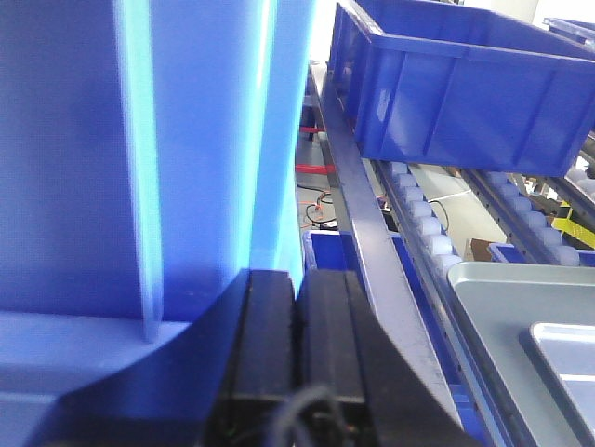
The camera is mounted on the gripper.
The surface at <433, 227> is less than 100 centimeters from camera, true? yes
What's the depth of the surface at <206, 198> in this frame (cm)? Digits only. 9.9
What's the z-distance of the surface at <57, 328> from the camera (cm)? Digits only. 12.5
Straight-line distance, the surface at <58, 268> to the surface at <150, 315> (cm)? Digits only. 2.5
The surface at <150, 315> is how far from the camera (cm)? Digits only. 11.0
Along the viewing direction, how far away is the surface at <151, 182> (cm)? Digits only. 10.5
